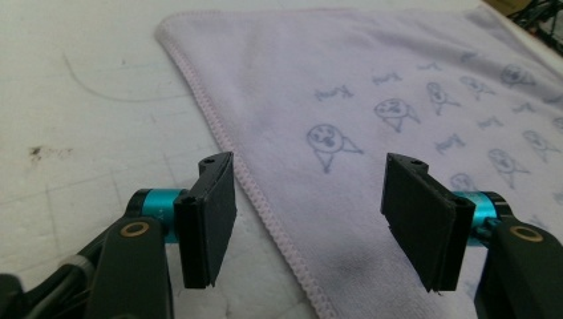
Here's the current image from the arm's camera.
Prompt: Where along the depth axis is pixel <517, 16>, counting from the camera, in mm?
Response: I'd say 2111 millimeters.

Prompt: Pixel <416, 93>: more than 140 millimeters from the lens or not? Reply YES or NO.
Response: YES.

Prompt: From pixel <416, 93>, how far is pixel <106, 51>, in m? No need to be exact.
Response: It's about 0.19 meters.

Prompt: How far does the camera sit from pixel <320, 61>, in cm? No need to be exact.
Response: Pixel <320, 61> sits about 19 centimeters away.

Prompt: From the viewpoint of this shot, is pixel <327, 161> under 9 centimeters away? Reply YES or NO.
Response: NO.

